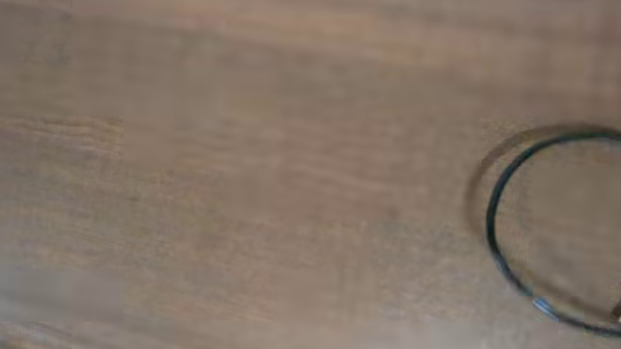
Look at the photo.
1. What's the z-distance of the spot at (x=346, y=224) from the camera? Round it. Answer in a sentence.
The spot at (x=346, y=224) lies at roughly 38 centimeters from the camera.
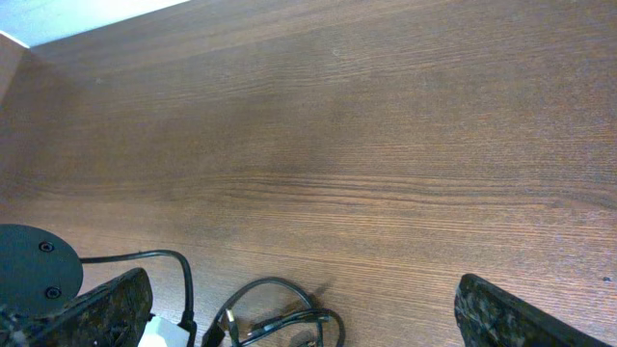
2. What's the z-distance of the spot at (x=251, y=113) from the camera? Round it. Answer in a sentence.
The spot at (x=251, y=113) lies at roughly 48 centimeters from the camera.
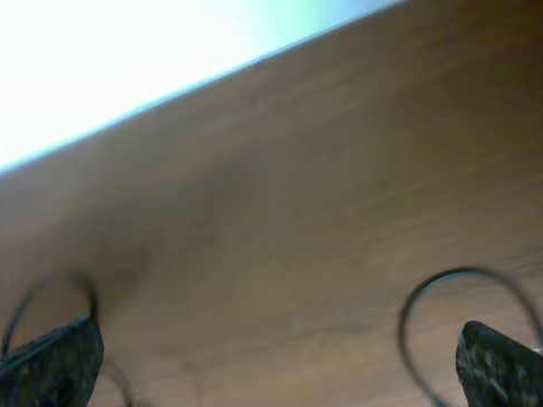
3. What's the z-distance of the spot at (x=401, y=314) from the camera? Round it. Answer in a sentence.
The spot at (x=401, y=314) lies at roughly 39 centimeters from the camera.
